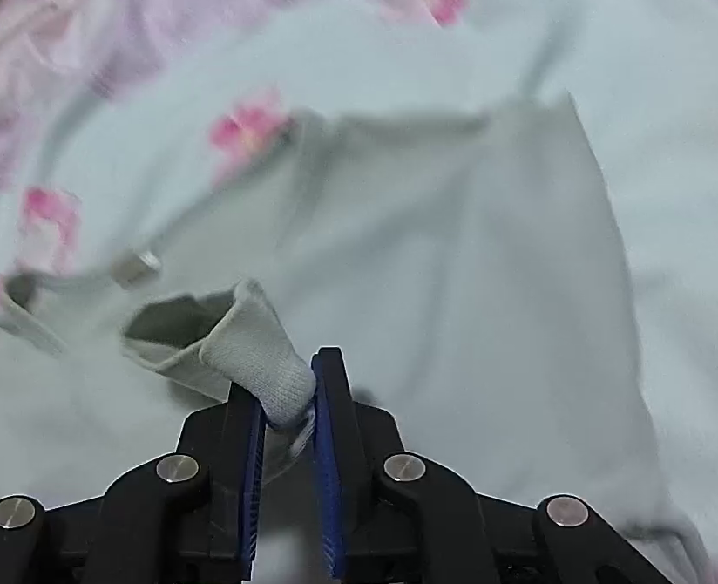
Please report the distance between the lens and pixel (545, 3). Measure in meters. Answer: Roughly 0.193 m from the viewpoint.
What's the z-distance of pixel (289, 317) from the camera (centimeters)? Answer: That's 16.2 cm.
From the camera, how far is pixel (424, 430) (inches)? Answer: Somewhere near 5.2 in.
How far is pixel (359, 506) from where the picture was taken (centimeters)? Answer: I'd say 7.6 cm.
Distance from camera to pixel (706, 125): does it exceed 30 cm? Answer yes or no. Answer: No
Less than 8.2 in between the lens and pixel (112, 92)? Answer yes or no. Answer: No
